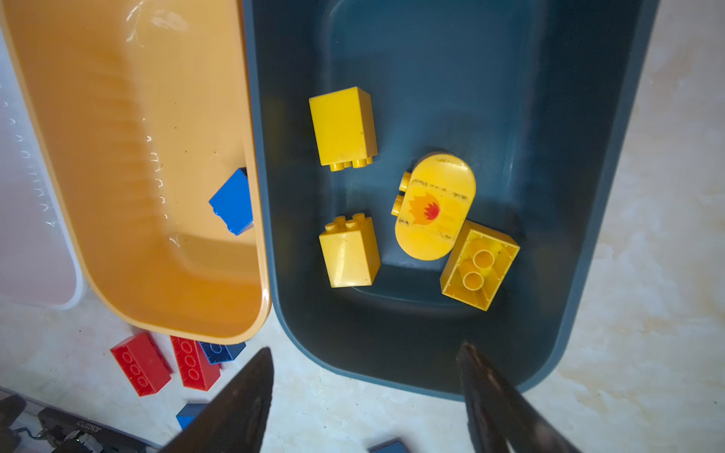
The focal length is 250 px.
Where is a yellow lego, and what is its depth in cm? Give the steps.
Position in the image: (484, 252)
Edges: (462, 301), (494, 230)
Apparent size = √((494 − 462)² + (301 − 230)²) = 78 px
Physical size ≈ 5.1 cm
Depth = focal length × physical size / apparent size = 250 × 5.1 / 78 = 16.3 cm
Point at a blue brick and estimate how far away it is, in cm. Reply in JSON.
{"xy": [230, 202], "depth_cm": 18.6}
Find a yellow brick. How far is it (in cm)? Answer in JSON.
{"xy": [348, 242], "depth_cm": 17.4}
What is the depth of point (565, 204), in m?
0.125
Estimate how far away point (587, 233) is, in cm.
11.0
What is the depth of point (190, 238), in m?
0.246
